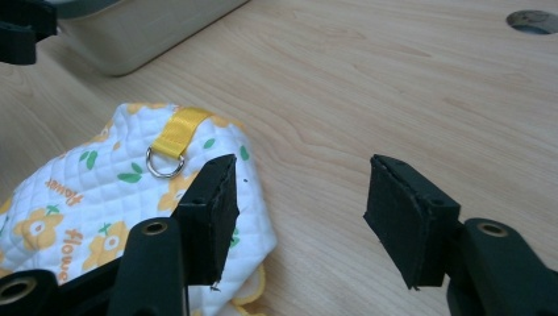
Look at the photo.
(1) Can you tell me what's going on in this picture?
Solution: A black two-jawed gripper is held open over a wood-grain table, with a white quilted item printed with yellow flowers at the left and part of a pale bin behind it.
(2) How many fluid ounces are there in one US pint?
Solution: There are 16 US fluid ounces in one US pint.
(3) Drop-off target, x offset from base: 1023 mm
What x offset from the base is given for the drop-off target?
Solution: The drop-off target's x offset is 1023 mm.
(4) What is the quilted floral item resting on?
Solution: It is resting on a light wood-grain surface.
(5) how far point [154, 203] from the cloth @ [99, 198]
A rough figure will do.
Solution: 4 centimeters
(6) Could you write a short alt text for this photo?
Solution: Black gripper jaws hover near a quilted flower-print item with a metal ring on a wooden-looking tabletop.
